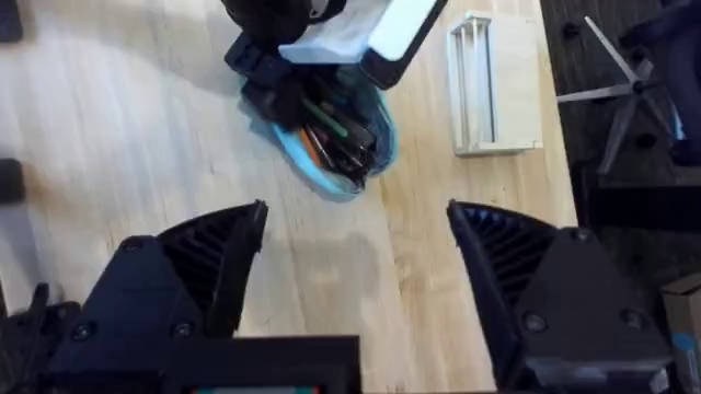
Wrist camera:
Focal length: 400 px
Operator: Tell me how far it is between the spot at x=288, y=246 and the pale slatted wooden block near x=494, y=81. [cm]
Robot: 35.1
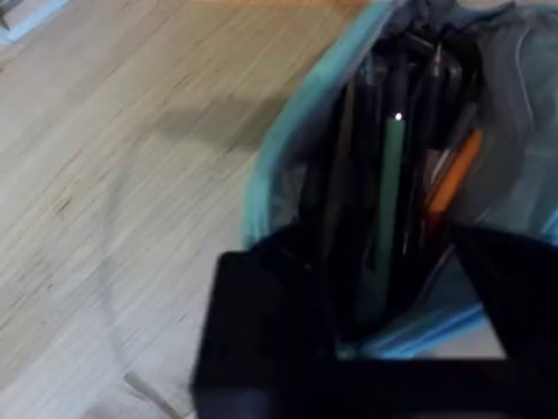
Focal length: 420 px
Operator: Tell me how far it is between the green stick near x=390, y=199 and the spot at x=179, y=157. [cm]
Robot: 12.7
